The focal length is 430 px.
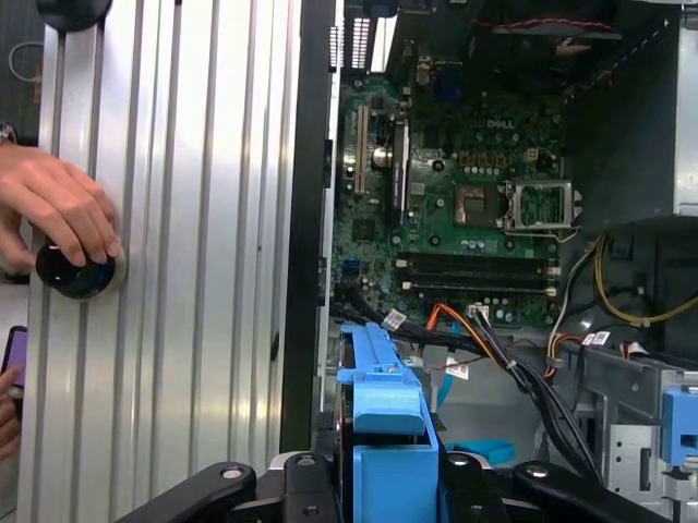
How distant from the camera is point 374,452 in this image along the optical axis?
0.11m

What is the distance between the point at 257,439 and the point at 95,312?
21.2 centimetres

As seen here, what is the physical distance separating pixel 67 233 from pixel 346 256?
249mm

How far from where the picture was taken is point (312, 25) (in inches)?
10.84

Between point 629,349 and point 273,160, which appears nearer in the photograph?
point 629,349

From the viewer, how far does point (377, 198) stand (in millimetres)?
430

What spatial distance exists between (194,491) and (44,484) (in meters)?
0.46

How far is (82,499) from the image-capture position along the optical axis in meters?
0.43

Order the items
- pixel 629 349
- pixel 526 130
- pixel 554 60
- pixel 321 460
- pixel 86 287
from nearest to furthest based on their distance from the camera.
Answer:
pixel 321 460 → pixel 554 60 → pixel 629 349 → pixel 86 287 → pixel 526 130

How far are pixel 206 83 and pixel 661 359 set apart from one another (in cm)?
50.8

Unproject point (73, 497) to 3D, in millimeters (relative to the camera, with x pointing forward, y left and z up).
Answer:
(435, 277, -235)

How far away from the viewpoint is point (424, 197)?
1.417 ft

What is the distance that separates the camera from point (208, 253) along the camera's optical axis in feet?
1.46

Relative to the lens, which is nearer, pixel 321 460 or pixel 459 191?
pixel 321 460

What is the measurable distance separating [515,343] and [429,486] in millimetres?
357

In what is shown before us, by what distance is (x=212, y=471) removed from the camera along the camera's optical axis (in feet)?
0.36

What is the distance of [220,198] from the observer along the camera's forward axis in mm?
448

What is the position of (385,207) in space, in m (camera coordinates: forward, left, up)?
(0.430, -0.039, 0.058)

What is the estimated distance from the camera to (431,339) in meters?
0.37

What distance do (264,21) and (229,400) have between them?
1.306 ft

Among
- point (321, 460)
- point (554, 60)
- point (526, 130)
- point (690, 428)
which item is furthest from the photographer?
point (526, 130)

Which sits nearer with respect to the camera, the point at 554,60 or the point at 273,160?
the point at 554,60

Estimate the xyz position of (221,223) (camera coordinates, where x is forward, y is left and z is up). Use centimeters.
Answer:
(44.7, 12.8, 4.4)
